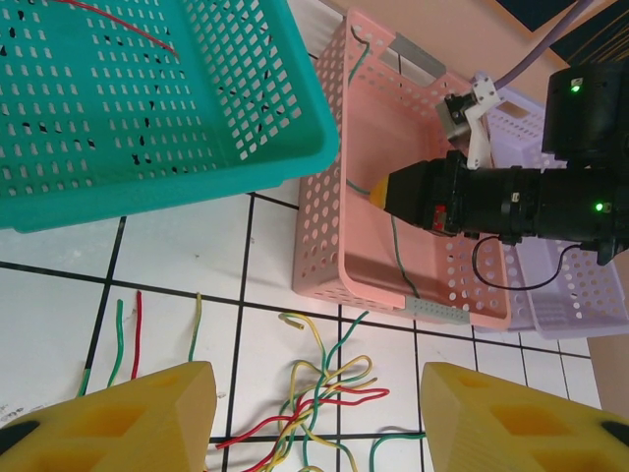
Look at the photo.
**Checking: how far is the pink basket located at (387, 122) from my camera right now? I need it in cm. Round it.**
~49 centimetres

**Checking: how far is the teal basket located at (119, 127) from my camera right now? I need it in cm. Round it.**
~30 centimetres

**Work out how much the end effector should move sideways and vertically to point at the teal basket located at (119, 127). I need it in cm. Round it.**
15 centimetres to the left / 2 centimetres up

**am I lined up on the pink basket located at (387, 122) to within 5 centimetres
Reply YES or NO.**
NO

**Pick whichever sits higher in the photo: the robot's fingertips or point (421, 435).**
the robot's fingertips

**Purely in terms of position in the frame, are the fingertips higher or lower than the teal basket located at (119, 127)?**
lower

